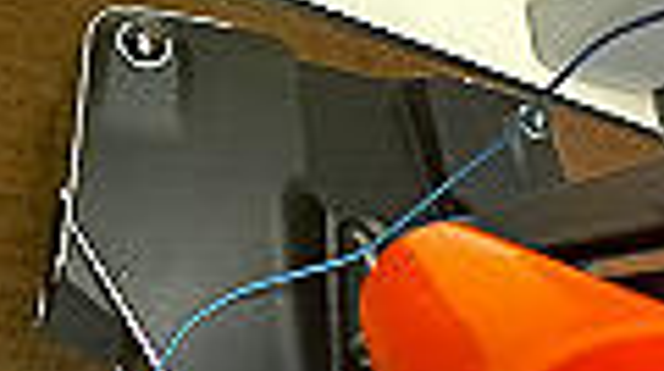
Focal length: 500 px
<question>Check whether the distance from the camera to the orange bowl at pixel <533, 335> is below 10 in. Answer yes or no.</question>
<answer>Yes</answer>
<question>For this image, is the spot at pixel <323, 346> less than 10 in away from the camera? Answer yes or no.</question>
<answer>No</answer>
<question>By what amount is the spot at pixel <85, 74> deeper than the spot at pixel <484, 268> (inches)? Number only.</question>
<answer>12.7</answer>
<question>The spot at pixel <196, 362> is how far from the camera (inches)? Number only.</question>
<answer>15.5</answer>
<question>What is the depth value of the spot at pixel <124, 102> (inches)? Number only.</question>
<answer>18.3</answer>
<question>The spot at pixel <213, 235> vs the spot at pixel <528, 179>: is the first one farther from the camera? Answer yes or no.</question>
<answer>No</answer>
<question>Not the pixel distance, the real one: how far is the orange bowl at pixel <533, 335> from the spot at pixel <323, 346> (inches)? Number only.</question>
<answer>13.3</answer>
